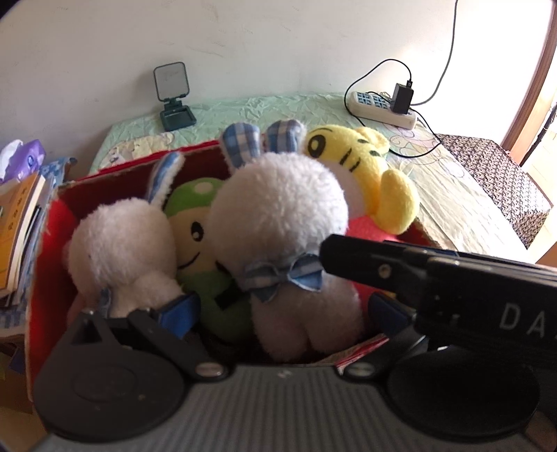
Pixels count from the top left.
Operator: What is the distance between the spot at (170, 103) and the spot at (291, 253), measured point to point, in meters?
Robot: Around 0.550 m.
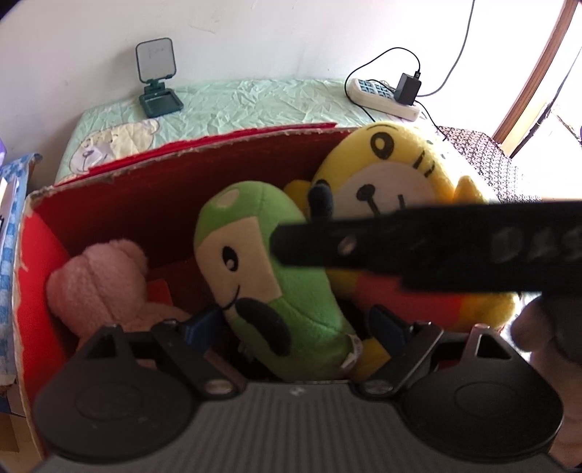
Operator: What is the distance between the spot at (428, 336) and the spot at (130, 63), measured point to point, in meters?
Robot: Around 0.593 m.
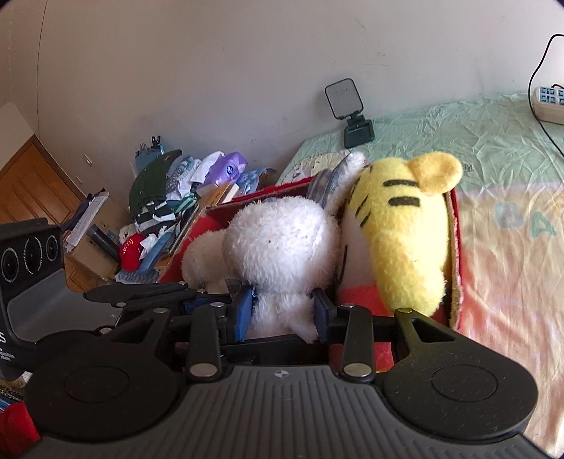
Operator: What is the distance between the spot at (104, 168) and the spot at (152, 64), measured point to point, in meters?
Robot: Around 0.983 m.
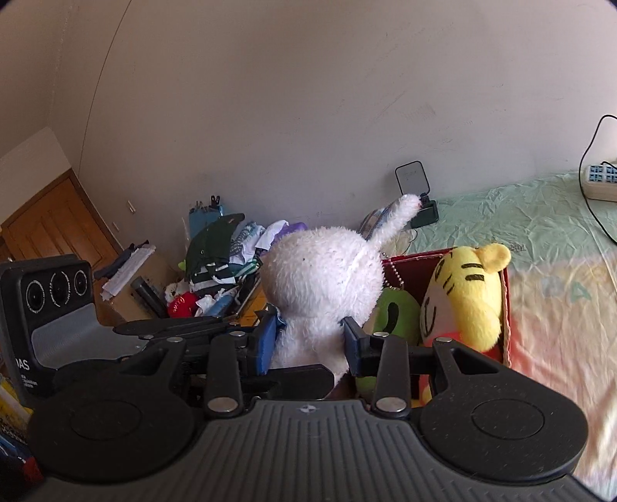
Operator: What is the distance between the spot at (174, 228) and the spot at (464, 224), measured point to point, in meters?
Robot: Around 1.366 m.
